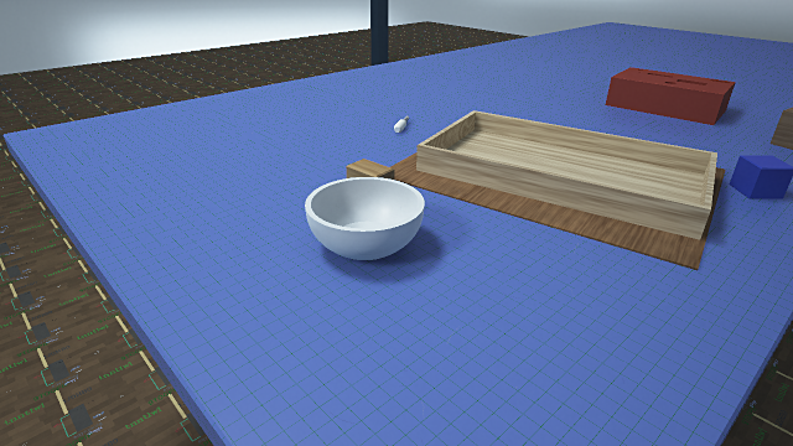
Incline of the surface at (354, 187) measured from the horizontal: 84 deg
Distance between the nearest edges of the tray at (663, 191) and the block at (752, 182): 2.1 centimetres
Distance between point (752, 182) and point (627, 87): 33.7 centimetres
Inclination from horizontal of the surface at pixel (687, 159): 90 deg
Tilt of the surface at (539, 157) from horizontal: 0 deg
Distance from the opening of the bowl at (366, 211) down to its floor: 3.7 centimetres
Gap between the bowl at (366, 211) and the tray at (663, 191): 11.6 centimetres
